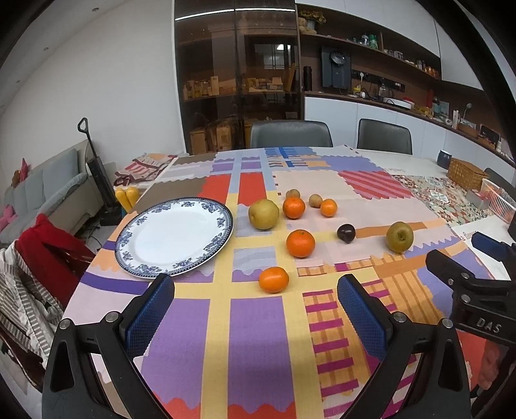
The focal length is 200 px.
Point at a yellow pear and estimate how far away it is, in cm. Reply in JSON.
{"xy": [263, 213], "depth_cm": 30.1}
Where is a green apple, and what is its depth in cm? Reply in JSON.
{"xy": [400, 237], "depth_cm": 24.1}
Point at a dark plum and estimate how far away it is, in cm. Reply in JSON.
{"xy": [346, 233], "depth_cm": 27.8}
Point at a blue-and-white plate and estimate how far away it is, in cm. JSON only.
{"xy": [174, 237], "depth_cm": 31.3}
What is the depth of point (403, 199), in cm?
39.0
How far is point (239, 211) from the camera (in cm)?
37.3
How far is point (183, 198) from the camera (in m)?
0.40
